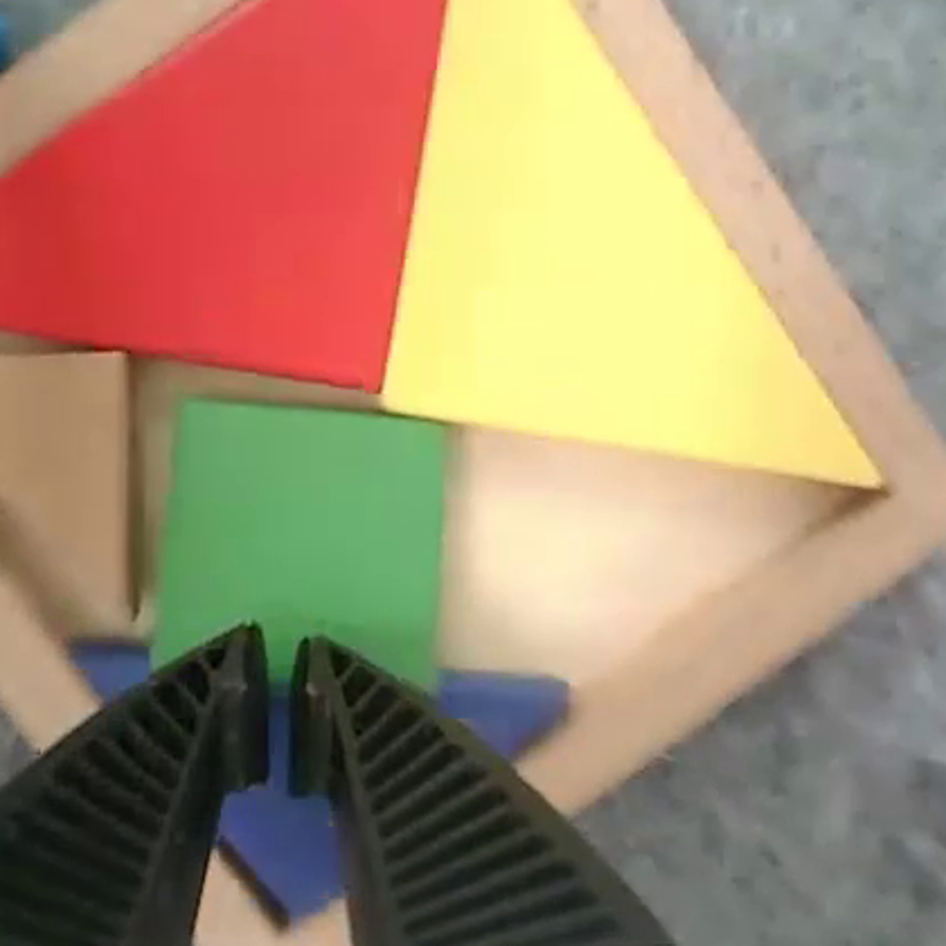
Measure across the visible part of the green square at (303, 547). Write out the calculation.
Physical size ≈ 3.6 cm
Endpoints: (165, 538), (439, 556)
Size in the image = √((439 − 165)² + (556 − 538)²) = 275 px
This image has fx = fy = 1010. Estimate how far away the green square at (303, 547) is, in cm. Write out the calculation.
Distance = focal length × physical size / size in the image = 1010 × 3.6 / 275 = 13.2 cm
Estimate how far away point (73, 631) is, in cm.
13.5
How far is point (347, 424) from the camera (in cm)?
13.2
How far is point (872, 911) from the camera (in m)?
0.151
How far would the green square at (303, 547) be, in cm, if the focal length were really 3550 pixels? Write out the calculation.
Distance = focal length × physical size / size in the image = 3550 × 3.6 / 275 = 46.5 cm
